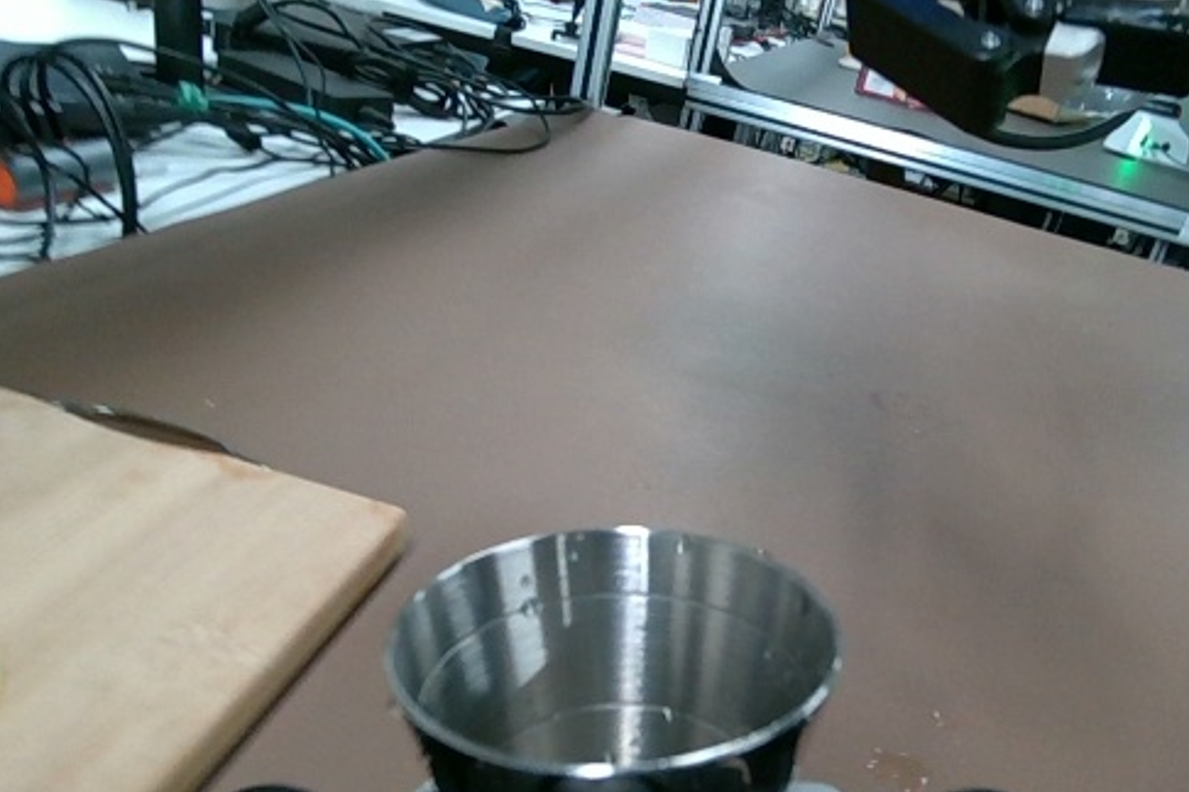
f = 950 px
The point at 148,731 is 18mm above the table.
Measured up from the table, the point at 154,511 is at 19mm.
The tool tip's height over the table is 117mm.
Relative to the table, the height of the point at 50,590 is 18mm.
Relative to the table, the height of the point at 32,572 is 18mm.
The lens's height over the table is 242mm.
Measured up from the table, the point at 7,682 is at 19mm.
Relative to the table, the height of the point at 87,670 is 18mm.
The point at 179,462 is 18mm above the table.
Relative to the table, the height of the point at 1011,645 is 0mm.
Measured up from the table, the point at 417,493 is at 0mm.
